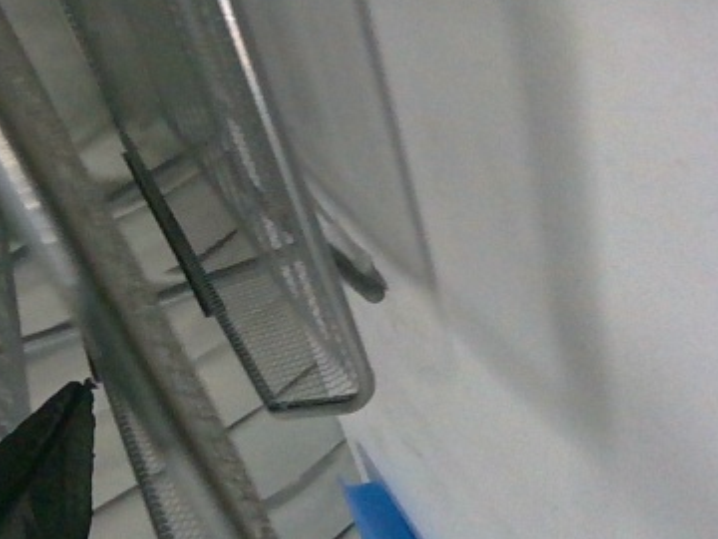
Query: Tell me the distance between the camera and pixel (583,136).
Result: 164 mm
Query: How far back from the lens is pixel (497,210)?
Result: 217 mm
Query: Determine the distance from pixel (663,30) to pixel (497,210).
Result: 90 mm
